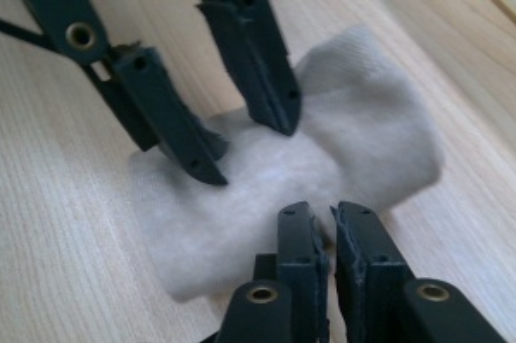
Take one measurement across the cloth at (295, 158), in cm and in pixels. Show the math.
Actual size ≈ 7.6 cm
Opposite edges: (145, 241), (414, 93)
Apparent size = √((414 - 145)² + (241 - 93)²) = 307 px
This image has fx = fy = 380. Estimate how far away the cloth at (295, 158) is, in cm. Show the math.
Distance from the camera = focal length · actual size / apparent size = 380 · 7.6 / 307 = 9.4 cm
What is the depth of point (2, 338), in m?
0.119
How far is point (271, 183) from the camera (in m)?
0.096
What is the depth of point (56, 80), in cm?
15.1
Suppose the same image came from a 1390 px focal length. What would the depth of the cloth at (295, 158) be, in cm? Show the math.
Distance from the camera = focal length · actual size / apparent size = 1390 · 7.6 / 307 = 34.4 cm
